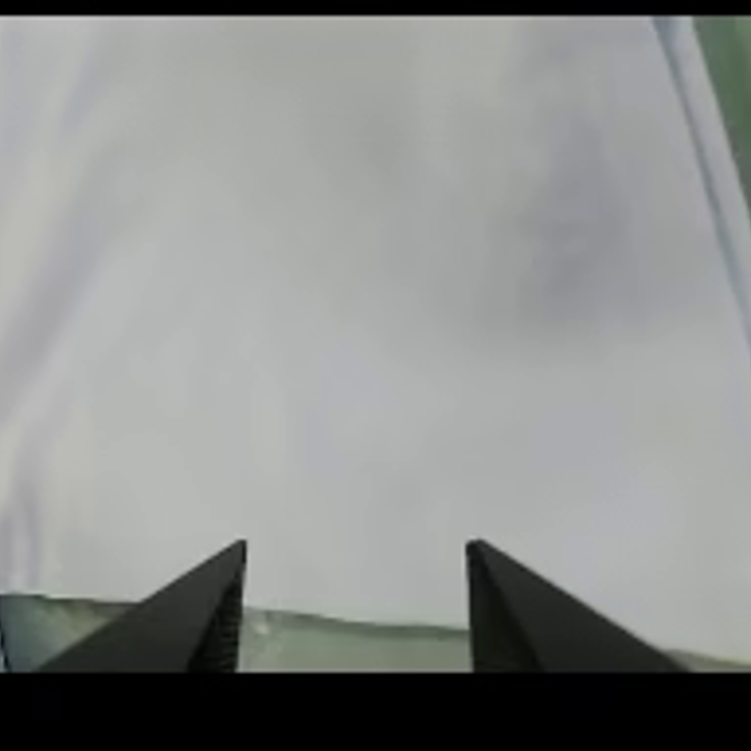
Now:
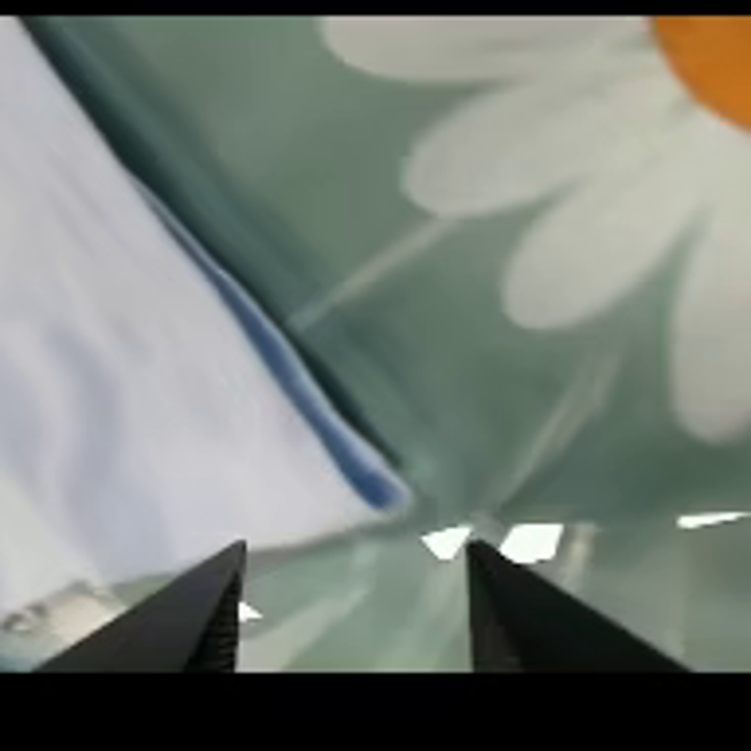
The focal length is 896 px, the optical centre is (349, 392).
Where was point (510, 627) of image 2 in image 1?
on the gripper
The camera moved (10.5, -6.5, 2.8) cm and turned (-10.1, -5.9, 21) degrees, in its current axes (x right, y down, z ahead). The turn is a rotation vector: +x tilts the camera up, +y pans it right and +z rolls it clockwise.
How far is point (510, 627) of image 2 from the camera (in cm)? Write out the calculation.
Match in image 1: it moves with the camera, so can't triangulate
Depth by eye ≈ 16.2 cm
